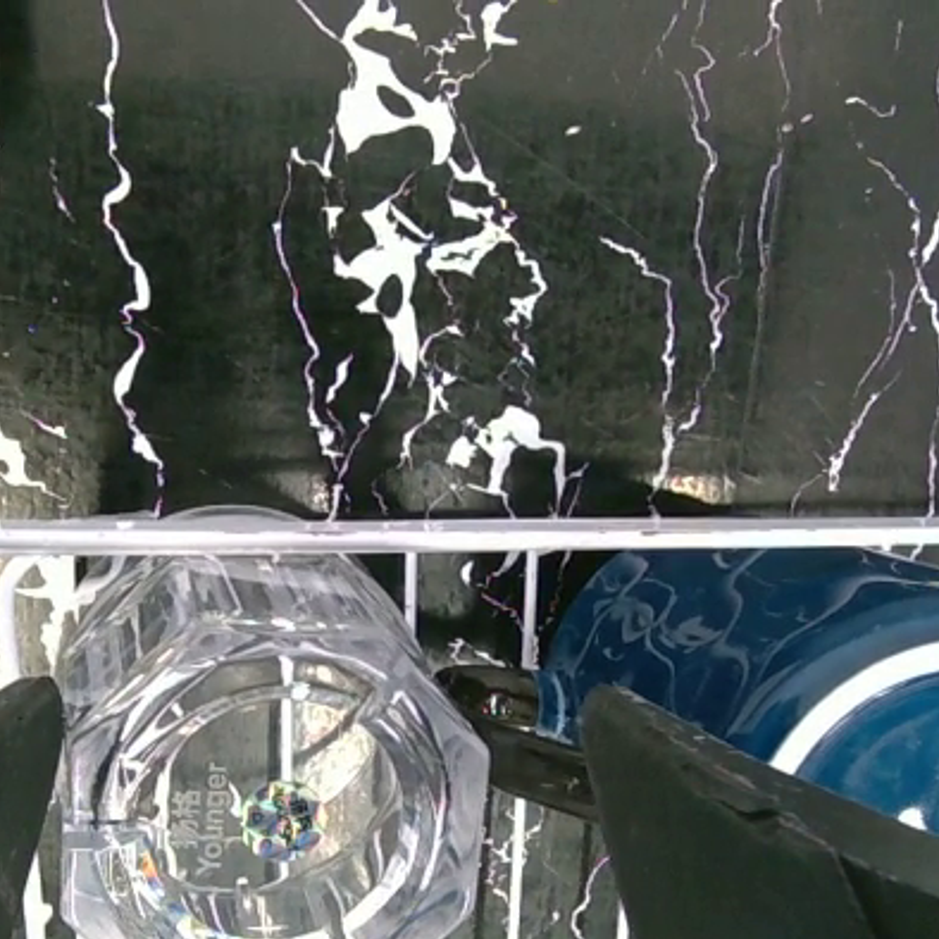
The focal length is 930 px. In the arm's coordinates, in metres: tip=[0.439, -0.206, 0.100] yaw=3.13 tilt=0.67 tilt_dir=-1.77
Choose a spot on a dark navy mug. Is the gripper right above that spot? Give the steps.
Dark navy mug: pixel (904, 685)
Where the gripper would land: (320, 701)
Error right in the image: about 0.090 m
Error up in the image: about 0.005 m
Image right, in the arm's axes = (cos(yaw), sin(yaw)) = (cos(3.13), sin(3.13)) = (-1.000, 0.012)
Image up, in the arm's axes = (-sin(yaw), cos(yaw)) = (-0.012, -1.000)
Move = error right * image right + error up * image up = 0.090 * (-1.000, 0.012) + 0.005 * (-0.012, -1.000) = (-0.090, -0.004) m
Target = tip + move = (0.439, -0.206) + (-0.090, -0.004) = (0.349, -0.210) m
Length of the move = sqrt((-0.090)^2 + (-0.004)^2) = 0.090 m
Lined up (within 0.02 m)? 0.090 >= 0.02, so no
